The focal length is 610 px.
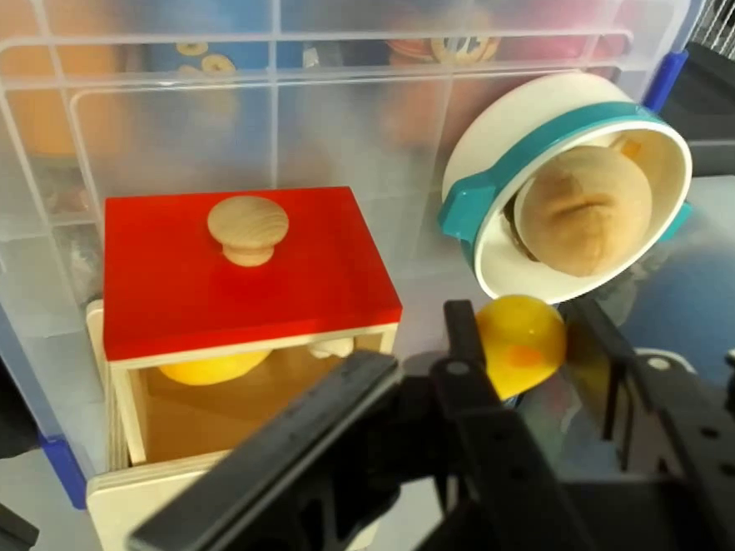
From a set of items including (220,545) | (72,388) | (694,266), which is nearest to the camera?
(220,545)

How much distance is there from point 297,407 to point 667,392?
6.9cm

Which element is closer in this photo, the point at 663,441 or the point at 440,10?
the point at 663,441

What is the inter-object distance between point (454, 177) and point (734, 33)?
0.73 meters

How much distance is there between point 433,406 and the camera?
12.0 centimetres

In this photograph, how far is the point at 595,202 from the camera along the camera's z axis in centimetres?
23.8

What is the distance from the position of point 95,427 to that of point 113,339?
0.736ft

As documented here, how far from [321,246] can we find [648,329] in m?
0.35

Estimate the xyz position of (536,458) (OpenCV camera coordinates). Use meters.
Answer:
(0.025, 0.027, 0.090)

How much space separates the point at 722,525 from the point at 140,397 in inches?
9.30

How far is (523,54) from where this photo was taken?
0.995ft

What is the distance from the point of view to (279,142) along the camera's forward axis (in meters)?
0.30

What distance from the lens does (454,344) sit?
13.9cm

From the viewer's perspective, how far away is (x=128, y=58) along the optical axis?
0.831 feet

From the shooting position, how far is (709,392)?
0.389ft

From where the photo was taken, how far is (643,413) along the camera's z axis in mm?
110

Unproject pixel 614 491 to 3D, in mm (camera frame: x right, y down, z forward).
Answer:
(38, 33, 91)

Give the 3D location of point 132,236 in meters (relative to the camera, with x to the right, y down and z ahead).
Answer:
(-0.099, -0.016, 0.269)

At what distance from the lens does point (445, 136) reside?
326 millimetres

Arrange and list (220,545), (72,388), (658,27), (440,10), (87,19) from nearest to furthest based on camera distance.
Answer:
(220,545) → (87,19) → (440,10) → (658,27) → (72,388)

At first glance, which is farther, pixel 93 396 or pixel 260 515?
pixel 93 396

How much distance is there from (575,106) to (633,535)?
24.1 centimetres

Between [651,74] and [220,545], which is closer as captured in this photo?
[220,545]
